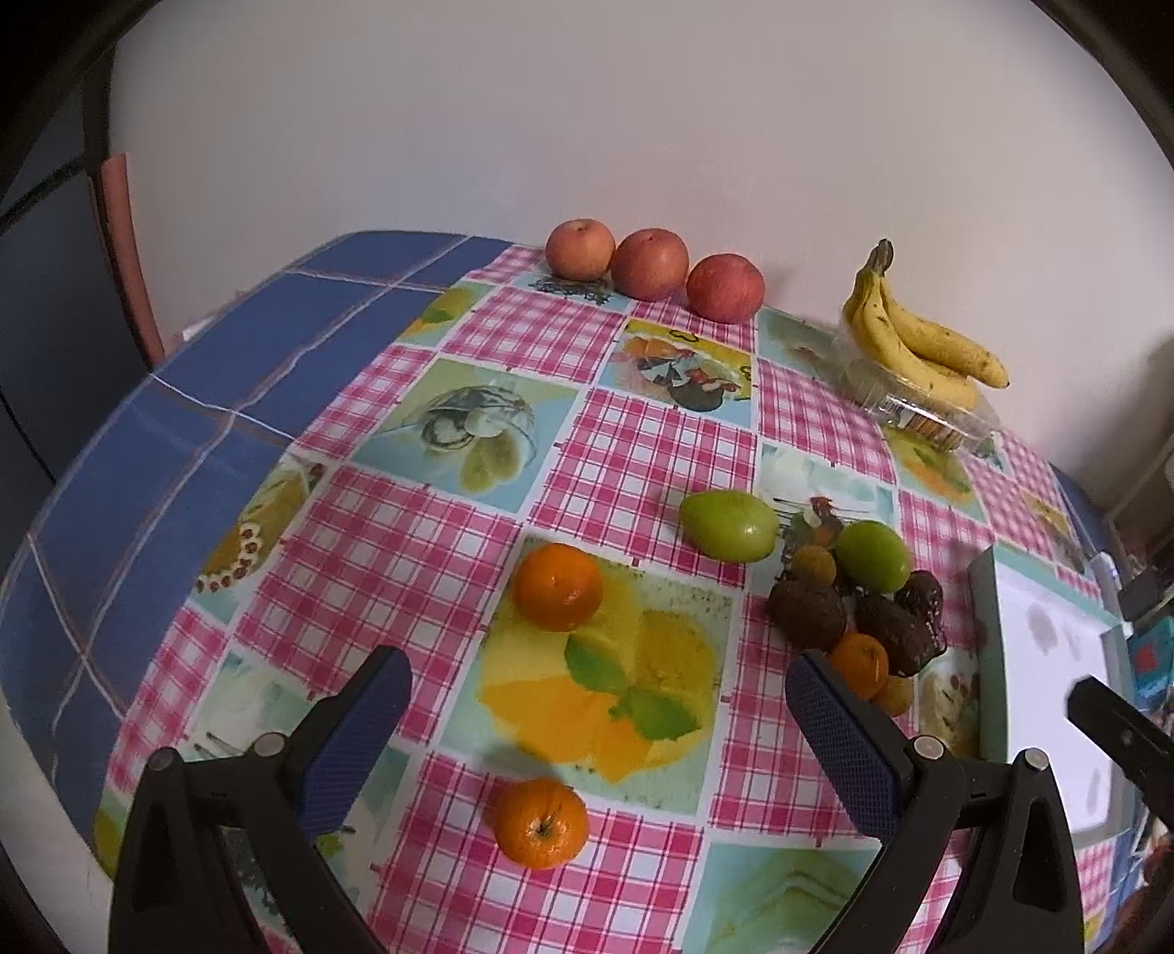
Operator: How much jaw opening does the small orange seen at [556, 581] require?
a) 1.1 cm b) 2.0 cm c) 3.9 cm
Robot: c)
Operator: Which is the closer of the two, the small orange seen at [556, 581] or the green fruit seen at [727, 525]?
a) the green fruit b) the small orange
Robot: b)
